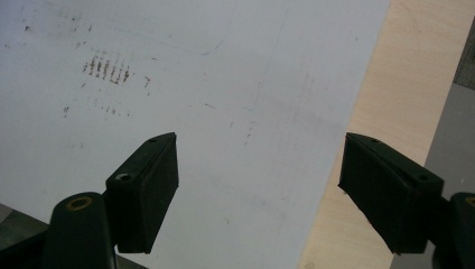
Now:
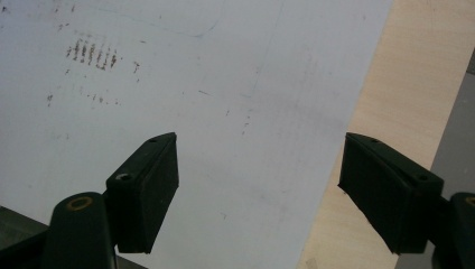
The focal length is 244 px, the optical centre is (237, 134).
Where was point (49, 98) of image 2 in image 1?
[66, 109]
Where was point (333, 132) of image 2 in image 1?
[329, 143]
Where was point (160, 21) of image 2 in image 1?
[170, 40]
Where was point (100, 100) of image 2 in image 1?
[113, 112]
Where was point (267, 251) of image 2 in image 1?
[267, 255]
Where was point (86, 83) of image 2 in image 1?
[100, 96]
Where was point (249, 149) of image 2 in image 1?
[251, 158]
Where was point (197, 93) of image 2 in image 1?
[203, 106]
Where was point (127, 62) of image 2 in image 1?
[138, 77]
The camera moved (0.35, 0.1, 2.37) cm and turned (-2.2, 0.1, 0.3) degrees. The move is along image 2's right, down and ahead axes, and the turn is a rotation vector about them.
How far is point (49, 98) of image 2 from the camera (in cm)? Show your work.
Same point in image 1: (66, 109)
Lens distortion: small
Without the rotation = (66, 109) rotated by (2.2, -0.1, -0.3) degrees = (64, 100)
Shift in x = 64 - 49 = 15 px
Pixels from centre = 64 - 237 = -173 px
Depth = (focal length · move right - pixels from centre · move ahead) / shift = (244 · 0.35 - (-173) · 2.37) / 15 = (85.4 - (-410.01)) / 15 = 495.41 / 15 = 33.0 cm
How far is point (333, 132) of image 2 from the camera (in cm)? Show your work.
Same point in image 1: (329, 143)
Lens distortion: small
Without the rotation = (329, 143) rotated by (2.2, -0.1, -0.3) degrees = (328, 133)
Shift in x = 328 - 333 = -5 px, too small to triangulate
Estimated depth ≈ 29.3 cm
